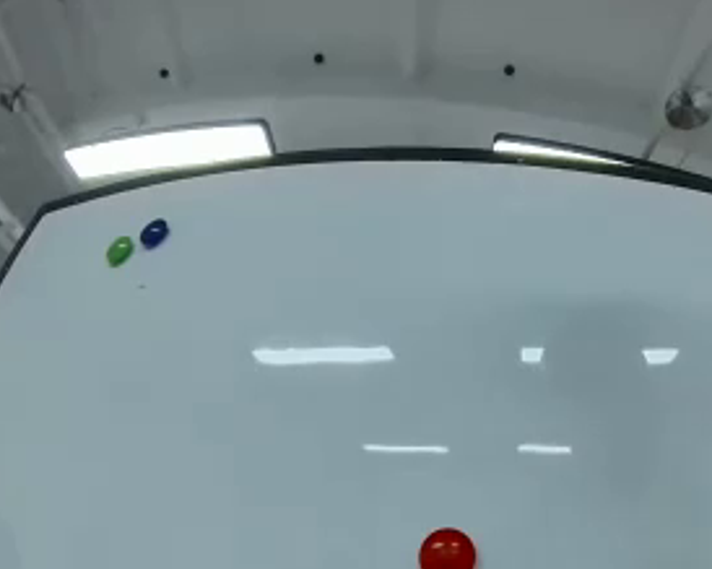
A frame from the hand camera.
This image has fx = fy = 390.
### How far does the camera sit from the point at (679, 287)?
23.5 centimeters.

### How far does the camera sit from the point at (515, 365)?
23.0 centimeters.

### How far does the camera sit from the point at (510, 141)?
155.2 centimeters.

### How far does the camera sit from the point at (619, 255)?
26.5 centimeters.

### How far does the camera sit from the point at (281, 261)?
33.8 centimeters.

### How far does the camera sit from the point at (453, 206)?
33.2 centimeters.

